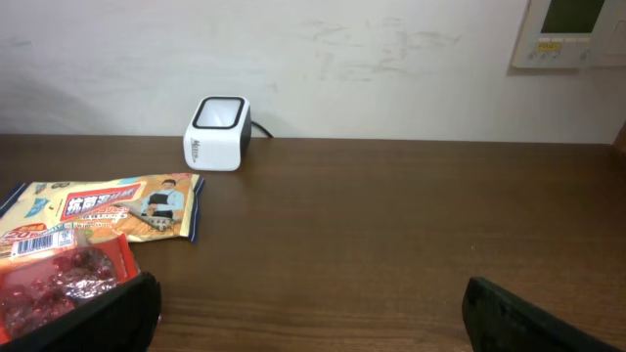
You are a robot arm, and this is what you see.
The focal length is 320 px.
The white barcode scanner is positioned to the gripper's left.
The red snack packet located at (x=49, y=286) is positioned to the gripper's left.
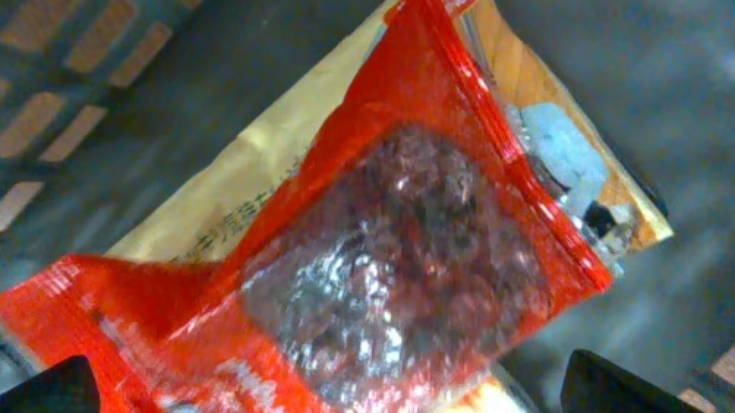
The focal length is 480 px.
The red snack packet is positioned to the gripper's right.
